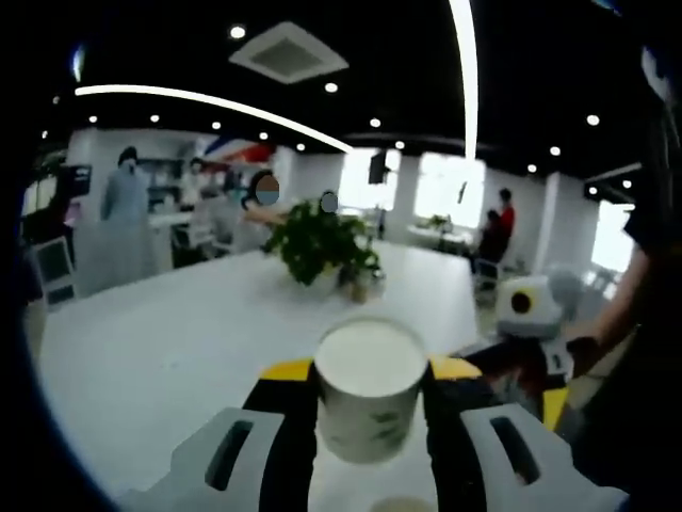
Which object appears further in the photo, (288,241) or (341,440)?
(288,241)

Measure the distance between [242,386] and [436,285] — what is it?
92.8 cm

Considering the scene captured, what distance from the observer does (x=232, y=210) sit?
84.22 inches

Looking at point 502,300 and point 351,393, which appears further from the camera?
point 502,300

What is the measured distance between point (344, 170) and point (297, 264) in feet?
17.37

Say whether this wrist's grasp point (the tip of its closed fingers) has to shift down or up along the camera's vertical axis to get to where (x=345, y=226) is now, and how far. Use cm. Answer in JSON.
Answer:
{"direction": "up", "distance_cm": 17.0}

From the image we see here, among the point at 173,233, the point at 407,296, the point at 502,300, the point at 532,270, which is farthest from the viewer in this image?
the point at 532,270

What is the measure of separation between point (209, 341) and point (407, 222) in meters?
4.96

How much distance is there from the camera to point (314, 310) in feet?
2.23

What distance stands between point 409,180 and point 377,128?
1.42m

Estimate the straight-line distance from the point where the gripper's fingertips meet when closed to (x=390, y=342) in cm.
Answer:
2.8

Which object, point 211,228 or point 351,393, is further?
point 211,228

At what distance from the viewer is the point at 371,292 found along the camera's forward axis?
0.81 meters

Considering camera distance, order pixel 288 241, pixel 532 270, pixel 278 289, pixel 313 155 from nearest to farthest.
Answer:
pixel 288 241
pixel 278 289
pixel 532 270
pixel 313 155

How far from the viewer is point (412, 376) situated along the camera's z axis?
3.35 inches

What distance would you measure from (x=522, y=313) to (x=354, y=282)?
61.9 centimetres

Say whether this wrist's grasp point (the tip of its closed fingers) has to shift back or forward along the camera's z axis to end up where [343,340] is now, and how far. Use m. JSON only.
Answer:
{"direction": "back", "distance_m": 0.018}

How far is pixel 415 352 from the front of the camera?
3.82 inches

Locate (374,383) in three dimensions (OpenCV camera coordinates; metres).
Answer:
(0.004, 0.049, 0.082)

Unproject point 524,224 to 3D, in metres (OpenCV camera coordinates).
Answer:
(3.545, -0.840, 4.065)

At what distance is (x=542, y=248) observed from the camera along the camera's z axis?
3.75 meters

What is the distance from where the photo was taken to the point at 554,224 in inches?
132.31

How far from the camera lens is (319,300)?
75.7cm

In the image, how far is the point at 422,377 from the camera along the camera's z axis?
85 mm

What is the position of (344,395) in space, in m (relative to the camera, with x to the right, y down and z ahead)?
(-0.008, 0.053, 0.079)

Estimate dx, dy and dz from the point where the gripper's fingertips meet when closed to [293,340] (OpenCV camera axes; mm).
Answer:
(-173, 142, 394)

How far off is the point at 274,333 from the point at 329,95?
12.990 feet
